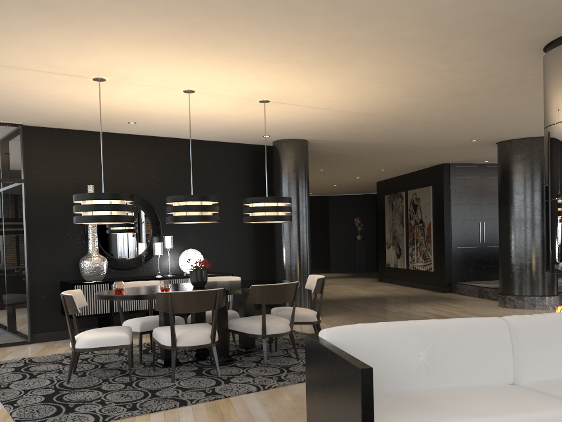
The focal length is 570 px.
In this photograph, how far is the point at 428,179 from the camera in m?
12.8

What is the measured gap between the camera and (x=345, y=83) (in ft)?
18.8

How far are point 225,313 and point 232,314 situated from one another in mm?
603

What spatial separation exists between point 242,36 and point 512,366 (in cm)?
295

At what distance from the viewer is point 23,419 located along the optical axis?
3832 mm

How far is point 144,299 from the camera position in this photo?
4.98 metres

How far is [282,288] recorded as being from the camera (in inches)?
213

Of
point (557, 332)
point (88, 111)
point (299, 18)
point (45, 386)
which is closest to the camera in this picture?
point (557, 332)

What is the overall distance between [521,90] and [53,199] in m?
5.69

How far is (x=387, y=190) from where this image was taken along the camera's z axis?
593 inches

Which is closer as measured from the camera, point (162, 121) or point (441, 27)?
point (441, 27)

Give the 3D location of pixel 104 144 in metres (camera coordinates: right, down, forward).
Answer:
(-2.37, -0.89, 7.72)

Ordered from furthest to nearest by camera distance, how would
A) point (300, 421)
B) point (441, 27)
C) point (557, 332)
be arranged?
point (441, 27), point (300, 421), point (557, 332)

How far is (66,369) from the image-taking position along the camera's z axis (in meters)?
5.41

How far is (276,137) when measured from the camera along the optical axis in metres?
8.52

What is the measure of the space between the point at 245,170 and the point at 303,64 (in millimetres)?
4001

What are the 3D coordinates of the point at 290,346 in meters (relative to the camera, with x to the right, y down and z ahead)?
(0.11, 1.52, 6.32)

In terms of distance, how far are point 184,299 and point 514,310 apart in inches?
244

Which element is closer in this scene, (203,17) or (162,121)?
(203,17)

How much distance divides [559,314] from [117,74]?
407 cm

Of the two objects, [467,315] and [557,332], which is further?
[467,315]

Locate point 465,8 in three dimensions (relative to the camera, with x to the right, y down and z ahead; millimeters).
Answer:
(1229, -1348, 3951)

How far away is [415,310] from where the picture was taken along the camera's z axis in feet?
30.7
